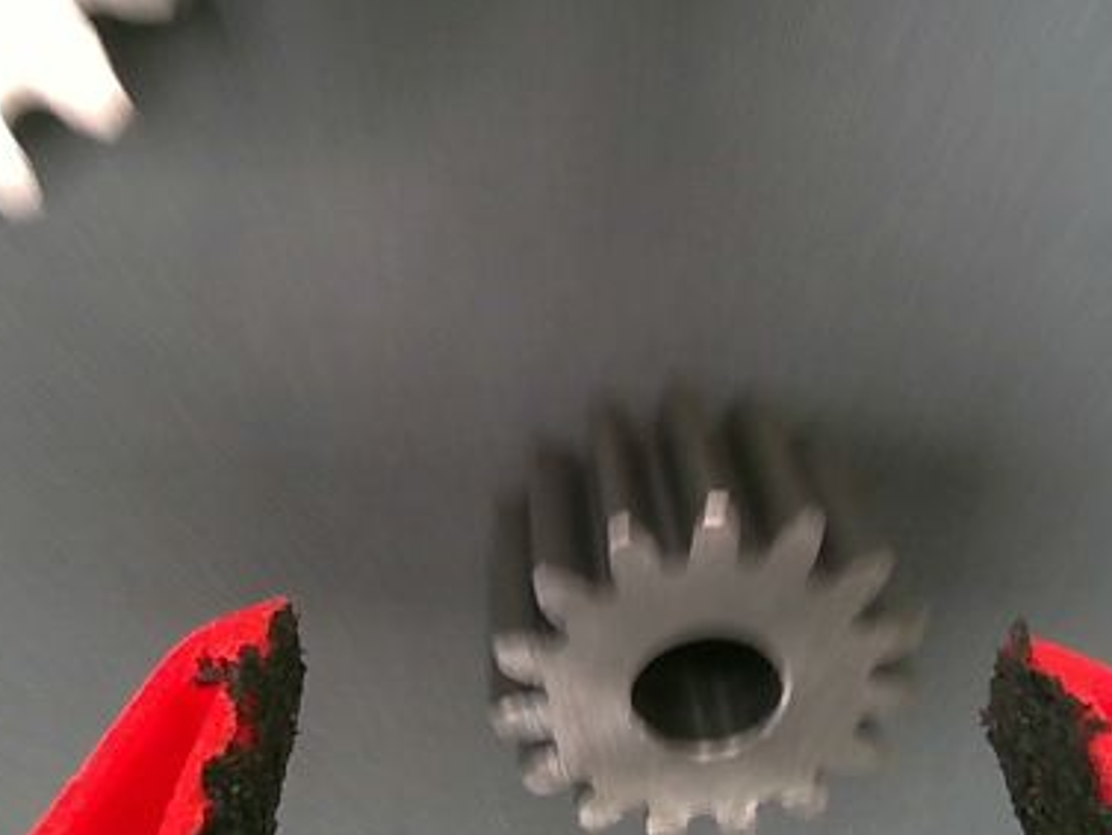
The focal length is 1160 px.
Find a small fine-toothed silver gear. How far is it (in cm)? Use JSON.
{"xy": [703, 647], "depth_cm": 12.1}
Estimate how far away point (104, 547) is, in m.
0.133
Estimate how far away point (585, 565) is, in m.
0.113
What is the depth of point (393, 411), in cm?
12.7
